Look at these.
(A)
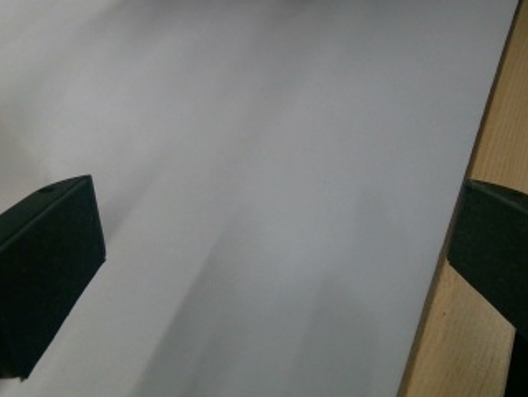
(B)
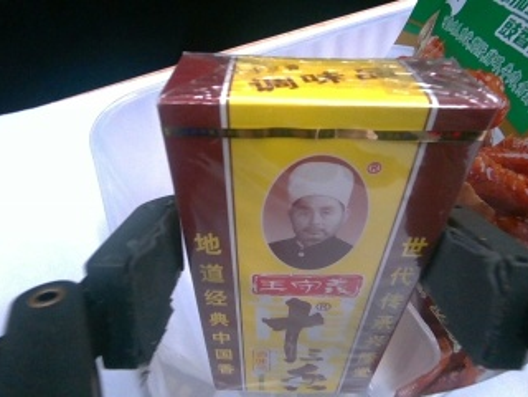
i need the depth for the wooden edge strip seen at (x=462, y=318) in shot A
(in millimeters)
124 millimetres

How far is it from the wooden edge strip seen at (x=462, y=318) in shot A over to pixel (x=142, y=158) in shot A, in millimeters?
144 millimetres

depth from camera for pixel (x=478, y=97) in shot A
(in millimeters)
170 millimetres

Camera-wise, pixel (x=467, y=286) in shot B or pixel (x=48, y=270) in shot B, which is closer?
pixel (x=467, y=286) in shot B

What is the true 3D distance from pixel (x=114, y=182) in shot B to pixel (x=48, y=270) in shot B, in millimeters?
114 millimetres

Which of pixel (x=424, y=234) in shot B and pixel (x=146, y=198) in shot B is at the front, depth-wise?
pixel (x=424, y=234) in shot B

